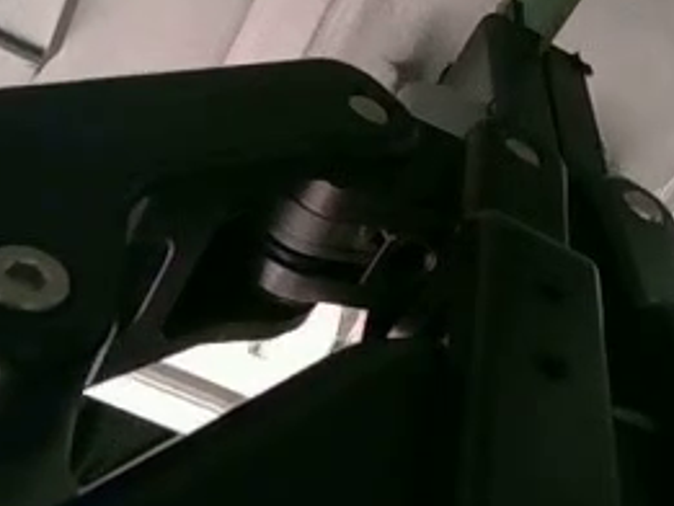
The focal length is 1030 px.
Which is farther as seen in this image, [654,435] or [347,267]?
[347,267]

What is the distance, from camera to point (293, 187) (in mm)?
107

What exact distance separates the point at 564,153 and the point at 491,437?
6.6 centimetres

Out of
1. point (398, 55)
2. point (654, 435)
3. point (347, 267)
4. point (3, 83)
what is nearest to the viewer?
point (654, 435)

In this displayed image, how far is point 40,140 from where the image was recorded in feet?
0.295

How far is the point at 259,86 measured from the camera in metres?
0.111

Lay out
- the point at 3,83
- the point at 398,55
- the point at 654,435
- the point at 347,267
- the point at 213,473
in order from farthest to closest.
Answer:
the point at 3,83
the point at 398,55
the point at 347,267
the point at 654,435
the point at 213,473

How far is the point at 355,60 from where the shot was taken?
7.75 inches

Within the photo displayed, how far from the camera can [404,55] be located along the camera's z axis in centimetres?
19.5

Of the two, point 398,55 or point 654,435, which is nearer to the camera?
point 654,435

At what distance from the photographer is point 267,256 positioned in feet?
0.368

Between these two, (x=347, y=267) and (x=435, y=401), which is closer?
(x=435, y=401)

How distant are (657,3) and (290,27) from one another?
67 millimetres

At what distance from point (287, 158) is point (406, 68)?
98 millimetres

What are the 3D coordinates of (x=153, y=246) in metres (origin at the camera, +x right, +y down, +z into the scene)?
(-0.017, -0.001, 0.099)

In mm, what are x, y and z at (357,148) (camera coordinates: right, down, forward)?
(2, -11, 111)

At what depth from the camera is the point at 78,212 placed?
8.5 cm

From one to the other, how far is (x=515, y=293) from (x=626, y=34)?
0.364ft

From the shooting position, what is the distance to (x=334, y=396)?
3.29 inches

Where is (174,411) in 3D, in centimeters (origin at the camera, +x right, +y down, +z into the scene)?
(-4.1, 4.1, 27.8)

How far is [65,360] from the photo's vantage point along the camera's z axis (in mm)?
74

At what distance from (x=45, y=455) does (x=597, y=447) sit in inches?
1.60

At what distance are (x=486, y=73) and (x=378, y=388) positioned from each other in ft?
0.241
